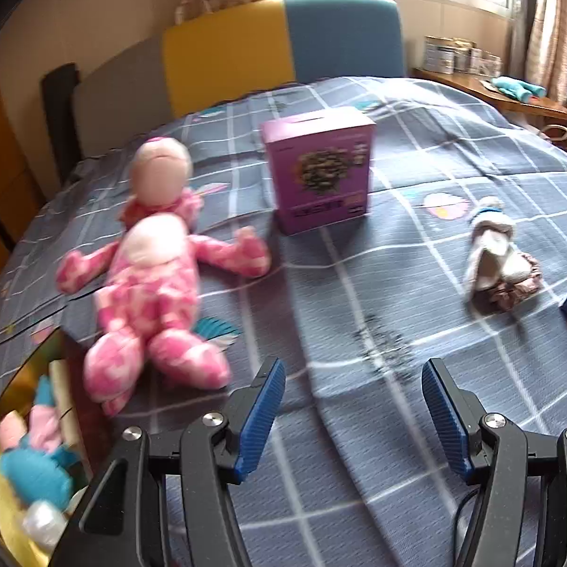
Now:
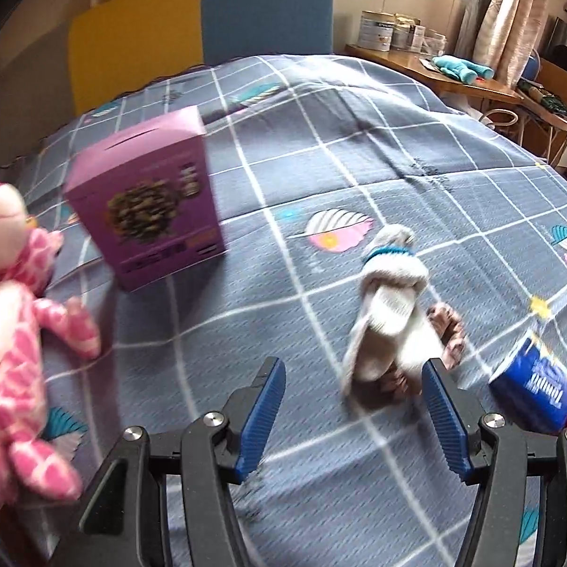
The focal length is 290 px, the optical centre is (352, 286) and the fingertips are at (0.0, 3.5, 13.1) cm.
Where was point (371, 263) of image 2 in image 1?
[479, 217]
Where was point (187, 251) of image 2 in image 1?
[341, 208]
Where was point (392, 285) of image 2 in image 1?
[494, 229]
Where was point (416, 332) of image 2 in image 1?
[511, 260]
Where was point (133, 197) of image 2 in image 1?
[320, 157]
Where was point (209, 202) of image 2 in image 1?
[368, 172]
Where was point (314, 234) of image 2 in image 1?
[430, 207]
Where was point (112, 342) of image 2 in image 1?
[281, 263]
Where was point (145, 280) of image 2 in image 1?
[303, 227]
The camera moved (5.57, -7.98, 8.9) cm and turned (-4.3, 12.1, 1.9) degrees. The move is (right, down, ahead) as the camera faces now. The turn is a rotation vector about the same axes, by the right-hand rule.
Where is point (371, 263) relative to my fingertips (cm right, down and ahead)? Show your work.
In image 1: (479, 217)
Lens distortion: too large to triangulate
Estimated depth ~ 19.4 cm
Right of the camera = (x - centre x) * depth / focal length = (371 - 352) * 19.4 / 290 = 1.3 cm
Down from the camera = (y - centre y) * depth / focal length = (263 - 286) * 19.4 / 290 = -1.5 cm
From the fingertips = (right, down, depth) - fingertips = (1.3, -1.5, 19.4) - (0.0, 3.5, 13.1) = (1.3, -5.0, 6.3) cm
Is that point where the fingertips would close? no
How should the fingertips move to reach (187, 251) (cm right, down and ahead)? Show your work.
In image 1: (341, 208)
Lens distortion: too large to triangulate
Estimated depth ~ 20.6 cm
Right of the camera ~ -13.4 cm
Down from the camera ~ -2.8 cm
From the fingertips = (right, down, depth) - fingertips = (-13.4, -2.8, 20.6) - (0.0, 3.5, 13.1) = (-13.4, -6.3, 7.5) cm
Is that point where the fingertips would close? no
